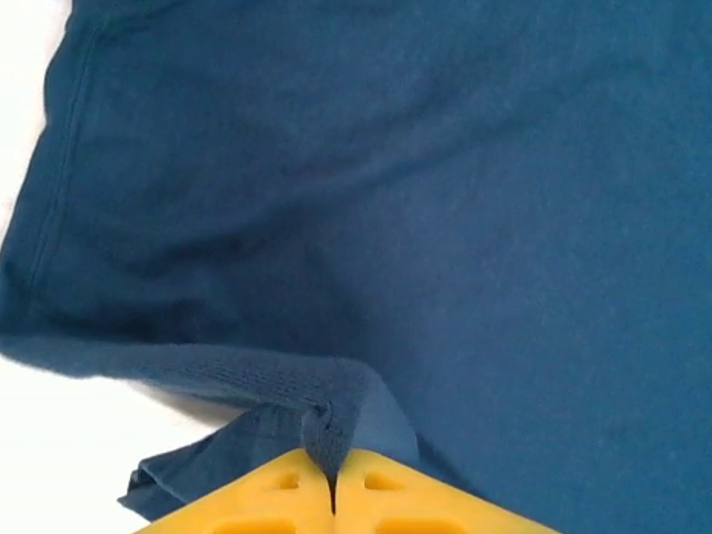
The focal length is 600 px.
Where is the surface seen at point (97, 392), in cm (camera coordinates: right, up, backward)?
(-10.7, -5.2, -24.3)

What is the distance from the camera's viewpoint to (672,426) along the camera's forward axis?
1.005 ft

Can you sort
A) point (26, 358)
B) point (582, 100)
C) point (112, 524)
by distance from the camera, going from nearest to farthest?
point (26, 358), point (112, 524), point (582, 100)

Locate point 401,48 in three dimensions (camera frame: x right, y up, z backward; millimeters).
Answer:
(20, 95, -259)

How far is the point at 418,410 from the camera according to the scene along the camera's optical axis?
276mm

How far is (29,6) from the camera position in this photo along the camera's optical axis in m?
0.23

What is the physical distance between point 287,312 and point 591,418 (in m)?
0.16

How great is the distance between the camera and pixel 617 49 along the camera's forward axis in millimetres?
284

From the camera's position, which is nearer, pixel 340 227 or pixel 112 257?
pixel 112 257

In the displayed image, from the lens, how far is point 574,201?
284mm

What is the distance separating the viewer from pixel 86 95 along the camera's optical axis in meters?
0.23

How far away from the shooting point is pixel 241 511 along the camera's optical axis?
0.233ft

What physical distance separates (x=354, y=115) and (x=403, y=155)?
28mm

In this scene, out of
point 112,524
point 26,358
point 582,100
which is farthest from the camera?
point 582,100

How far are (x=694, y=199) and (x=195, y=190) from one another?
23.9cm

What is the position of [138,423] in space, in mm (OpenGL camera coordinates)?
(-91, -65, -248)

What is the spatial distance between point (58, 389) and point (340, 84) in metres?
0.17

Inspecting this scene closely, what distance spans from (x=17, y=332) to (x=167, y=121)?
102mm

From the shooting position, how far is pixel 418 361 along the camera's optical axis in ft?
0.90

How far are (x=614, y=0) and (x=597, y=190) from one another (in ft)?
0.29

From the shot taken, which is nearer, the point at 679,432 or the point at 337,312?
the point at 337,312

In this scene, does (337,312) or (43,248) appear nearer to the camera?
(43,248)

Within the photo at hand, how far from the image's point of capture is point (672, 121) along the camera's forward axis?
0.964 ft
